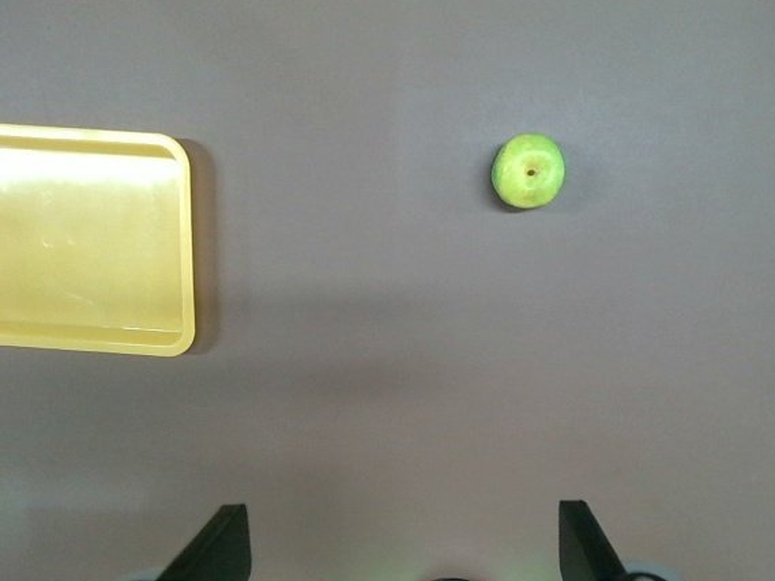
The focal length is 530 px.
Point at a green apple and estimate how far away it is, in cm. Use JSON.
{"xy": [527, 172], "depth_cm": 55.3}
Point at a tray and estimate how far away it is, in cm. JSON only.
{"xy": [96, 202], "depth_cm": 63.5}
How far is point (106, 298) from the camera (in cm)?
66.2
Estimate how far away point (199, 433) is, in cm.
70.4
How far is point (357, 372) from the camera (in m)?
0.68
